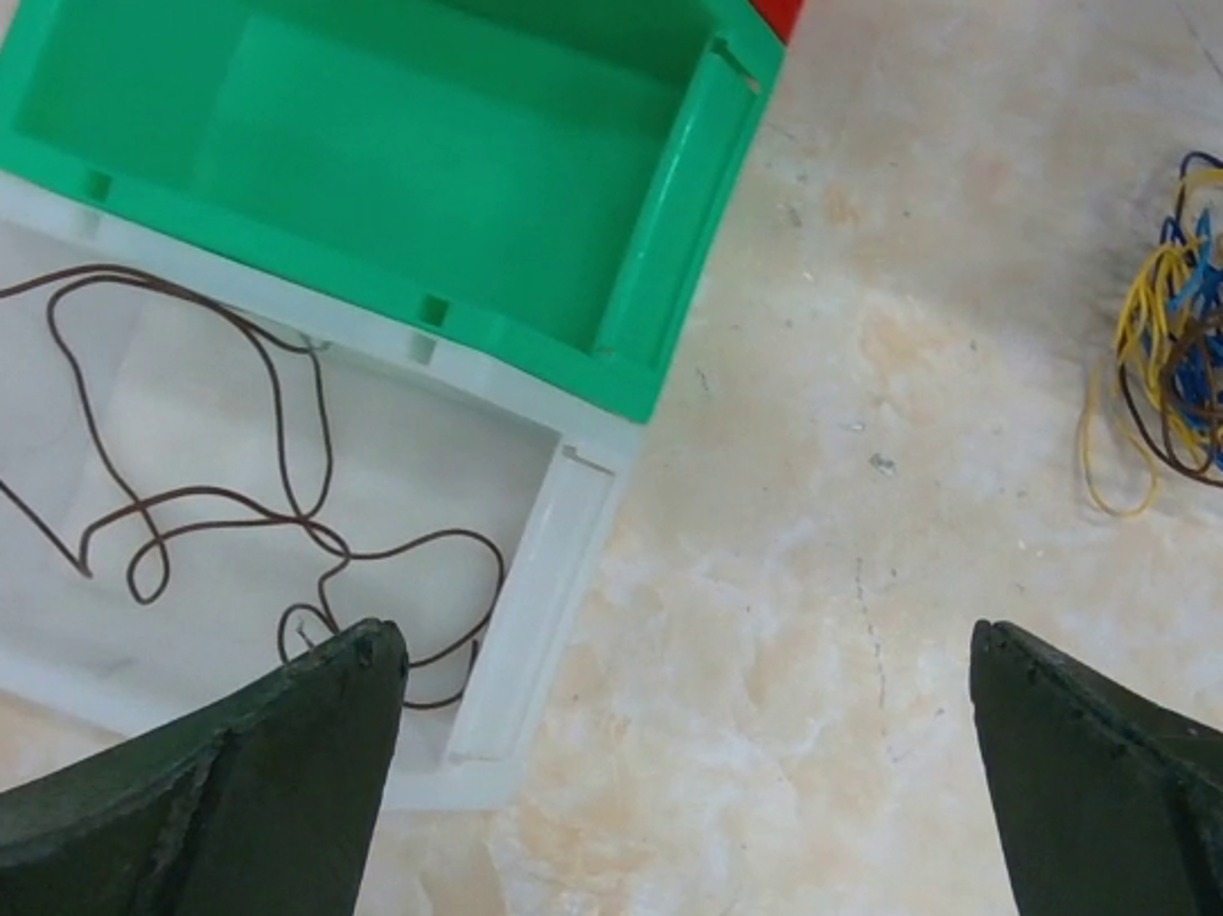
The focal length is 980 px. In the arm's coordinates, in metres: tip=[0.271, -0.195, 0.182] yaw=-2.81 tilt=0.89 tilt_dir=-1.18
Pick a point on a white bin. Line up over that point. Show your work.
White bin: pixel (479, 450)
Spot straight below the gripper: (717, 593)
Offset right in the picture: about -0.077 m
Offset up in the picture: about 0.046 m
Picture right, in the arm's axes = (cos(yaw), sin(yaw)) = (cos(-2.81), sin(-2.81)) = (-0.946, -0.326)
Picture up, in the arm's axes = (-sin(yaw), cos(yaw)) = (0.326, -0.946)
Move = offset right * picture right + offset up * picture up = -0.077 * (-0.946, -0.326) + 0.046 * (0.326, -0.946) = (0.088, -0.018) m
Target = tip + move = (0.271, -0.195) + (0.088, -0.018) = (0.359, -0.213) m
Length of the move = sqrt(0.088^2 + (-0.018)^2) = 0.090 m
Already lined up (within 0.02 m)? 0.090 >= 0.02, so no
